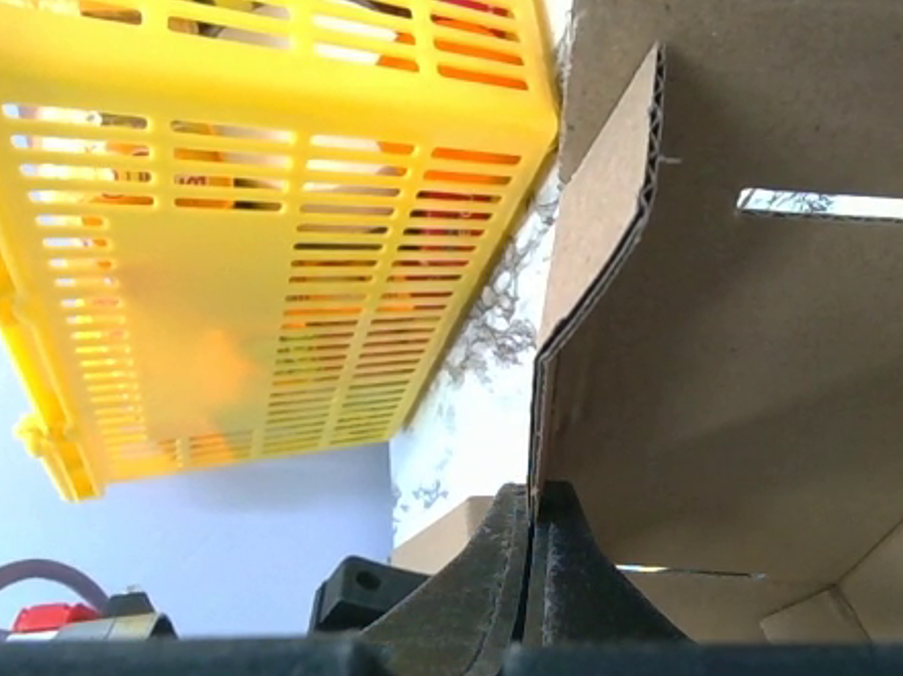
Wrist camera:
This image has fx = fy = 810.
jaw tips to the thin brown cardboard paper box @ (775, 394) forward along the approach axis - 0.6 in
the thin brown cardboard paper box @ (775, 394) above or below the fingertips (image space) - above
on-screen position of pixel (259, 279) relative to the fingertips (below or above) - above
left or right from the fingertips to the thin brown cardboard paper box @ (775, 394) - right
